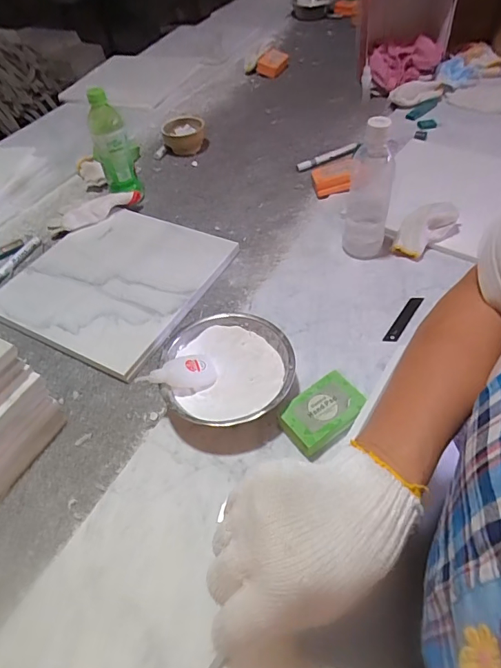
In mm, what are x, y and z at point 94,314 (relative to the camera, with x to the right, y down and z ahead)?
(-237, -29, 661)

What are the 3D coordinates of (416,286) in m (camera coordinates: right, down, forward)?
(0.248, -0.071, 0.656)

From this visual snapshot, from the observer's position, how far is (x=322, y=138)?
0.981 metres

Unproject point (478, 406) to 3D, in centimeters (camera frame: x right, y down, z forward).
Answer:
(13.7, 4.3, 26.3)

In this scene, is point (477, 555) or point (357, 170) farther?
point (357, 170)

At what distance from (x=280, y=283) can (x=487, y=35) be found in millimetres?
1006

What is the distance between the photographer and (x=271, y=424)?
531 mm

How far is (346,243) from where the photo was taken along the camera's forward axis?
0.711 meters

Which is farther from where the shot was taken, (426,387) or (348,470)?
(426,387)

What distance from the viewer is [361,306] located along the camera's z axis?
0.636 m

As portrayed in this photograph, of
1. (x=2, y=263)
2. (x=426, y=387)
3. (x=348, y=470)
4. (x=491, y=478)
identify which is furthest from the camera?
(x=2, y=263)

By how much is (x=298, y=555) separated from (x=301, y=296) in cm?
47.5

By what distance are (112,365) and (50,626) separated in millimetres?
299

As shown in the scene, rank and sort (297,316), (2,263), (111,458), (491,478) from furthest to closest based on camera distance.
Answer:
(2,263), (297,316), (111,458), (491,478)

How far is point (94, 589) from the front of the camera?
424 millimetres

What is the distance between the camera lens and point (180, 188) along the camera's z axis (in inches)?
35.51

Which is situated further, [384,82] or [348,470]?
[384,82]

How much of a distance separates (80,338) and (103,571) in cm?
31.9

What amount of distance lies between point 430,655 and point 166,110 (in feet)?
4.103

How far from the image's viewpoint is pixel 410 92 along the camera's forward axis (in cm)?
103.7

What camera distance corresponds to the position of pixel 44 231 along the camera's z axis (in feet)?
2.763

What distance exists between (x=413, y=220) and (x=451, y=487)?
0.506 metres

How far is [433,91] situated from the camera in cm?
102.5
